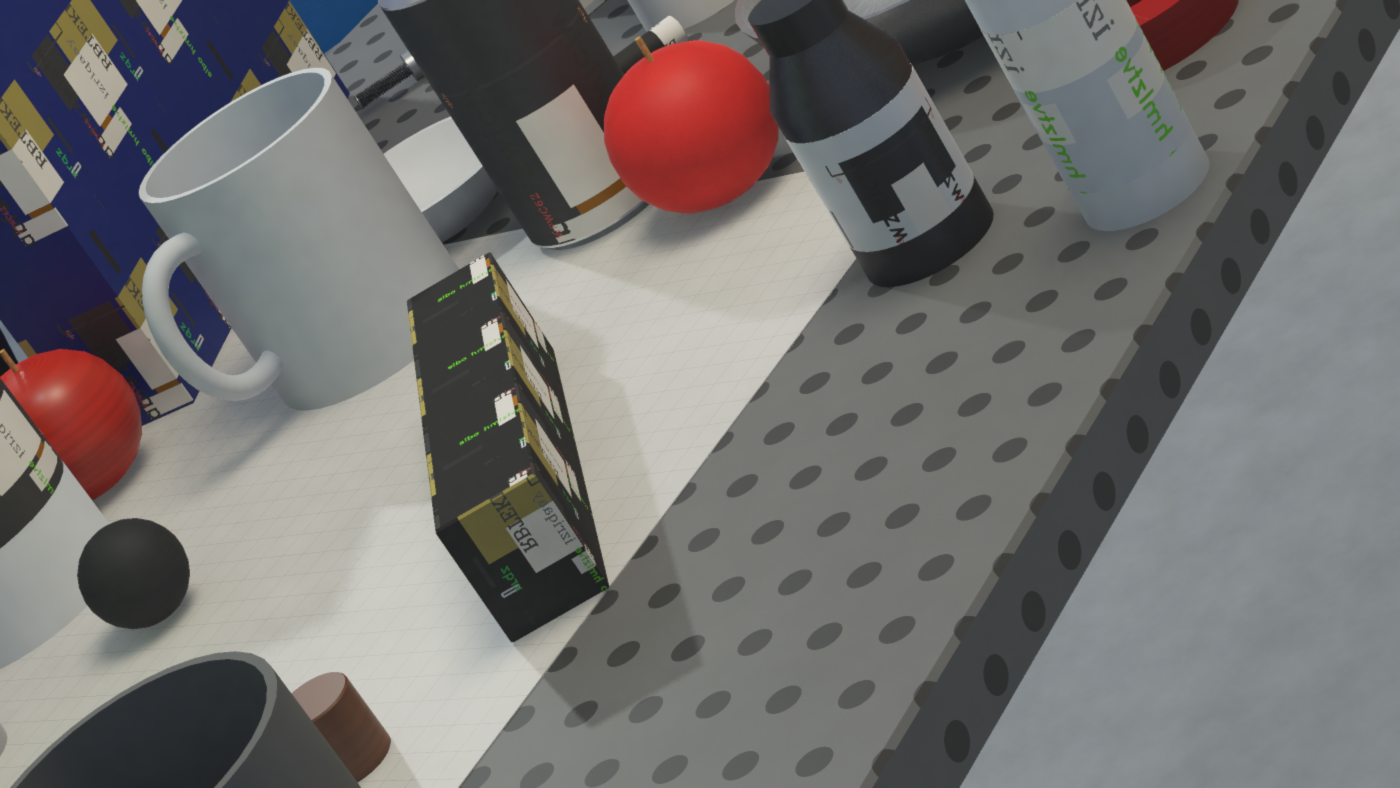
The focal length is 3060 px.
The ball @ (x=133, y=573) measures four centimetres across.
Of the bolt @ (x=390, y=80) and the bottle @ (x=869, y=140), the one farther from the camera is the bolt.
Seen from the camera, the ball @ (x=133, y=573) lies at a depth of one hundred eight centimetres.
